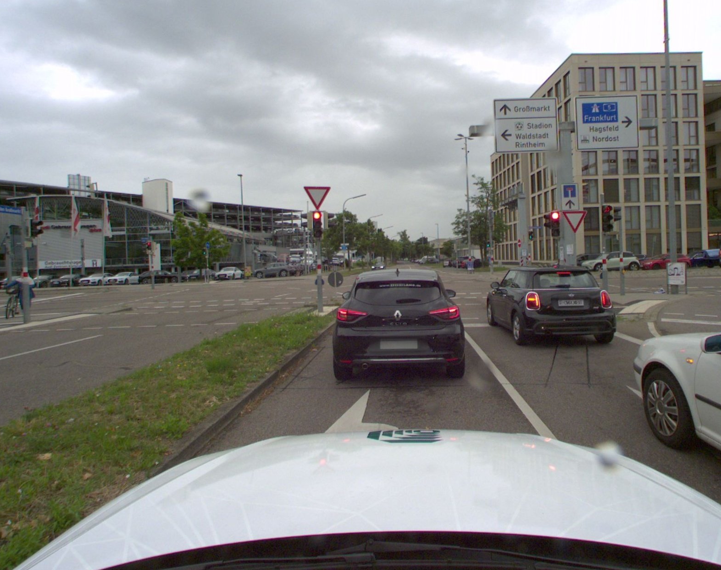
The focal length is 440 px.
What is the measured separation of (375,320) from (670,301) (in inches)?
516

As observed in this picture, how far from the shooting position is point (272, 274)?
51709mm

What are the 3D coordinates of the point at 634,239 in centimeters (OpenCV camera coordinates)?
(3479, -565, 5338)

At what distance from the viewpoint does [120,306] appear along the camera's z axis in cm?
2014

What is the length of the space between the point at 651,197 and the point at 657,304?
5204 cm

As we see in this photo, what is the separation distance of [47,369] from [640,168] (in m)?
62.6

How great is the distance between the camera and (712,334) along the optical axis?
2.80 meters

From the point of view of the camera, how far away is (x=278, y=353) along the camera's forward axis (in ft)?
22.2

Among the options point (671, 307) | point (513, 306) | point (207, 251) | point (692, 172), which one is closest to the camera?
point (513, 306)

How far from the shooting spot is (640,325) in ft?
30.6

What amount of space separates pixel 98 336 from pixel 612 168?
58.7m

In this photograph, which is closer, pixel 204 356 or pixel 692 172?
pixel 204 356

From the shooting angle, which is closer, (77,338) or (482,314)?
(77,338)

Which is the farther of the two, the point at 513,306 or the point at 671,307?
the point at 671,307

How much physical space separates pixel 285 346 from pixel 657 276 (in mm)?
27216

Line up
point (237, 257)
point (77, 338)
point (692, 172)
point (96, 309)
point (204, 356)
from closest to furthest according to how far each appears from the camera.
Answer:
point (204, 356) < point (77, 338) < point (96, 309) < point (692, 172) < point (237, 257)

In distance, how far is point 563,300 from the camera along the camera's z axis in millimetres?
7448

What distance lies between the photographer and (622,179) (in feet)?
173

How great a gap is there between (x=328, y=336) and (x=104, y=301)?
63.2 ft

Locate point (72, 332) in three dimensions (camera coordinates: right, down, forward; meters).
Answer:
(-7.14, 1.16, 11.87)

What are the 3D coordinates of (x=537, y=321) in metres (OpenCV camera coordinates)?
(3.03, 0.61, 7.41)

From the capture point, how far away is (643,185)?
5276 centimetres

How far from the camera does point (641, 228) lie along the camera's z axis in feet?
175
